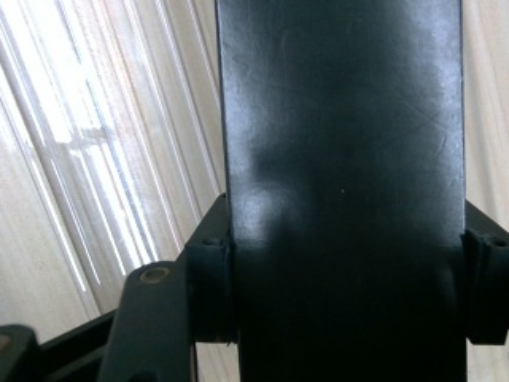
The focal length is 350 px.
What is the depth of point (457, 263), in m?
0.076
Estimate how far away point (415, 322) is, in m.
0.076
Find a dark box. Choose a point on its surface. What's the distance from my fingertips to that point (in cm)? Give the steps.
Where the fingertips would meet: pixel (333, 210), depth: about 11.2 cm
Dark box: pixel (339, 159), depth: about 7.3 cm
Ahead = object depth - fingertip depth = 7.3 - 11.2 = -3.9 cm
Right of the fingertips: about -0.2 cm
Down from the fingertips: about -1.3 cm
Straight-line distance = sqrt(ahead^2 + right^2 + down^2) = sqrt((-3.9)^2 + (-0.2)^2 + (-1.3)^2) = 4.1 cm
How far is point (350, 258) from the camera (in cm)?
7.5
